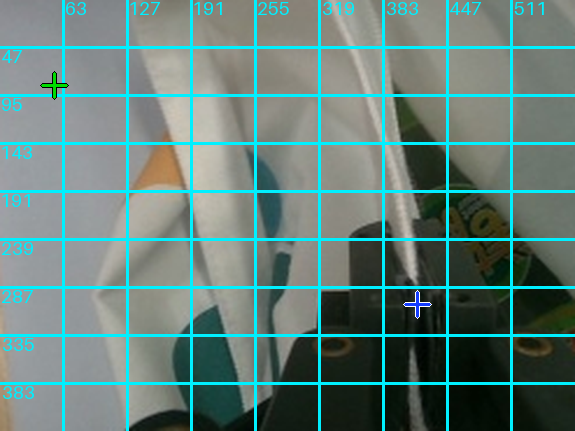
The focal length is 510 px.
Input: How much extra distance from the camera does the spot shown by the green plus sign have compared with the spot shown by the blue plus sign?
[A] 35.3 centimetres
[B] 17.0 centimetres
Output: B
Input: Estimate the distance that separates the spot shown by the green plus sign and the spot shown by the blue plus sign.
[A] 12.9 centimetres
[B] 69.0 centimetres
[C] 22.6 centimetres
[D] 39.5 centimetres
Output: C
